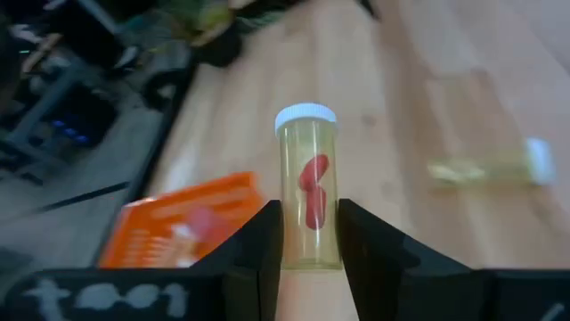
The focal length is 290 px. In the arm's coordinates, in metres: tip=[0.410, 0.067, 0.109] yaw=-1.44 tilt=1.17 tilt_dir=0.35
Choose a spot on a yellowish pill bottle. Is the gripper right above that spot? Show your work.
Yellowish pill bottle: pixel (309, 201)
Going straight down, the gripper lands at: (313, 213)
Offset right in the image ≈ 0.004 m
Offset up in the image ≈ -0.003 m
Image right, in the arm's axes = (cos(yaw), sin(yaw)) = (cos(-1.44), sin(-1.44)) = (0.130, -0.991)
Image up, in the arm's axes = (-sin(yaw), cos(yaw)) = (0.991, 0.130)
Move = offset right · image right + offset up · image up = 0.004 · (0.130, -0.991) + (-0.003) · (0.991, 0.130) = (-0.002, -0.004) m
Target = tip + move = (0.410, 0.067) + (-0.002, -0.004) = (0.408, 0.063) m
Length of the move = √((-0.002)² + (-0.004)²) = 0.004 m
Lined up (within 0.02 m)? 0.004 < 0.02, so yes
